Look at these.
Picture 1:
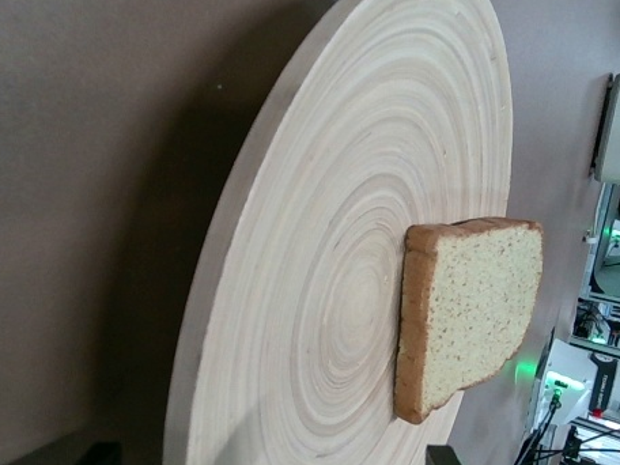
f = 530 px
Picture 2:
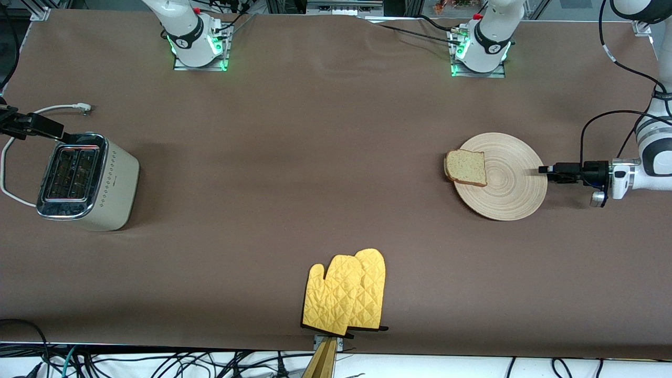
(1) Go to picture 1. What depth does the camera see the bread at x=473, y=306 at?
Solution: 32.1 cm.
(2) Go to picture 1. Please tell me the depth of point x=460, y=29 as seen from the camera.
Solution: 23.6 cm.
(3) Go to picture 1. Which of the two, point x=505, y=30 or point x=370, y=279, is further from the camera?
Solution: Point x=505, y=30.
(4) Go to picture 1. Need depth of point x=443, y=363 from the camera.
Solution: 31.1 cm.
